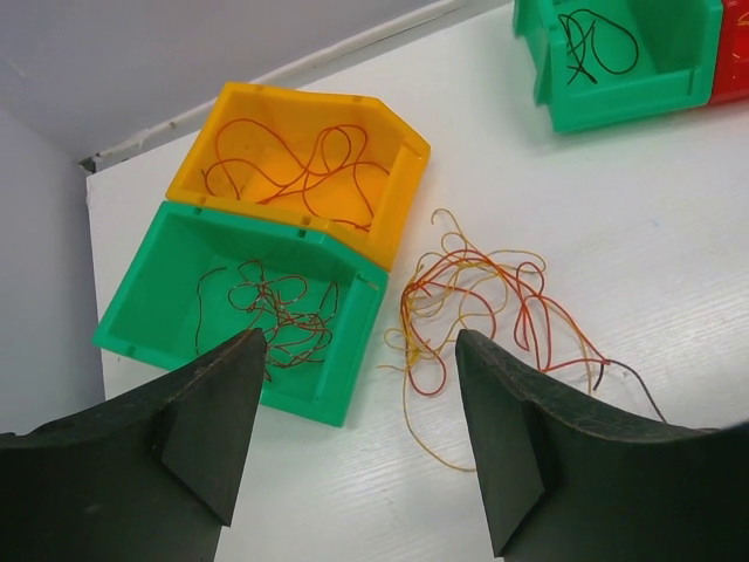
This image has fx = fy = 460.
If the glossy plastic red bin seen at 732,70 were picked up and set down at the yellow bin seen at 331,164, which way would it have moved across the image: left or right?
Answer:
left
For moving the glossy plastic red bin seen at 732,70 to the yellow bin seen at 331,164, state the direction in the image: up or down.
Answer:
down
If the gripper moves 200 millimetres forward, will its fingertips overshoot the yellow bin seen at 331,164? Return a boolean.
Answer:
false
